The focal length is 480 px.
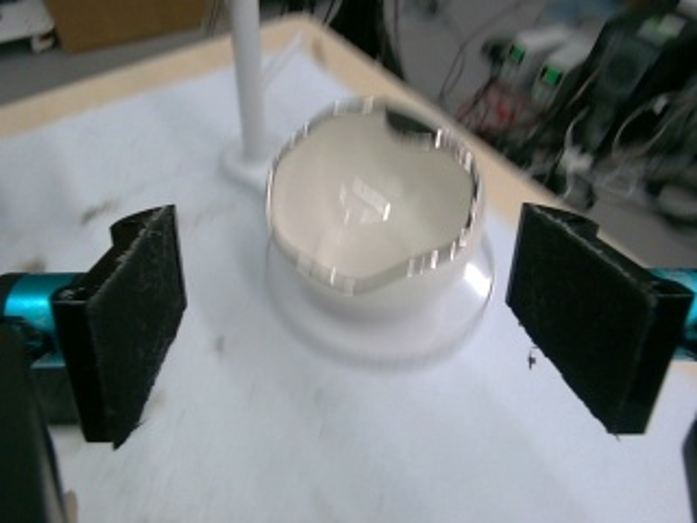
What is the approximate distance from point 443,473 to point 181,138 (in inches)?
14.14

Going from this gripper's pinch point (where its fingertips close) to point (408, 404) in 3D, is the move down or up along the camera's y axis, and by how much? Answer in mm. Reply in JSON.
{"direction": "down", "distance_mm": 83}

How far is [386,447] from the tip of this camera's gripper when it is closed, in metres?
0.201

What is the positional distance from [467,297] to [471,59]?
5.748 feet

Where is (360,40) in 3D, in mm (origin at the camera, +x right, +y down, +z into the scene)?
(32, -635, 1363)

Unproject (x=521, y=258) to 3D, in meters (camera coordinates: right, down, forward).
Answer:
(0.041, -0.001, 0.116)

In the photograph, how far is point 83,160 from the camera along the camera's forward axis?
0.412 metres

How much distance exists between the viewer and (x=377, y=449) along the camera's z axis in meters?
0.282

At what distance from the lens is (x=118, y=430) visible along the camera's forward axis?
76mm

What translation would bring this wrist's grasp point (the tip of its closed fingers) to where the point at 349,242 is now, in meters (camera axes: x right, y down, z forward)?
(0.001, -0.019, 0.223)

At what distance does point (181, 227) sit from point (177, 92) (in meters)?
0.192

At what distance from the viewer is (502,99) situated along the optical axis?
167.0cm

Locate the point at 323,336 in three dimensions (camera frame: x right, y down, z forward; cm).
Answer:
(-1.7, 4.9, 31.1)

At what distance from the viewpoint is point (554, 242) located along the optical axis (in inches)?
3.94

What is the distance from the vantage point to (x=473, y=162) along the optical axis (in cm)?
28.1

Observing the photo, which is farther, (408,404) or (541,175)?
(541,175)

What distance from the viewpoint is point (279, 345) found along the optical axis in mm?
318

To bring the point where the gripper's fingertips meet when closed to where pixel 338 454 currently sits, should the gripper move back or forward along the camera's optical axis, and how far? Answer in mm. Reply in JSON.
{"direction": "forward", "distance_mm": 165}

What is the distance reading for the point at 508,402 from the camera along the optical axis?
30.8cm

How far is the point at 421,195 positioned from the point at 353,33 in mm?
1191

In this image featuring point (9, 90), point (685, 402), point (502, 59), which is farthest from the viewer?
point (502, 59)

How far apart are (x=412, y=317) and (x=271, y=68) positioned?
0.347 metres

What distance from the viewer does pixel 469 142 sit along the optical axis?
0.502 metres

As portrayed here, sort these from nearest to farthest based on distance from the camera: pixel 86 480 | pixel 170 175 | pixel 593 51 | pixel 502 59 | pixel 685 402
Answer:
pixel 86 480
pixel 685 402
pixel 170 175
pixel 593 51
pixel 502 59

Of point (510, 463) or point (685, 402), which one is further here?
point (685, 402)

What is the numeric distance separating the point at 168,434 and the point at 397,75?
134.9cm

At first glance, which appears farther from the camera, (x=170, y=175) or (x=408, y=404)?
(x=170, y=175)
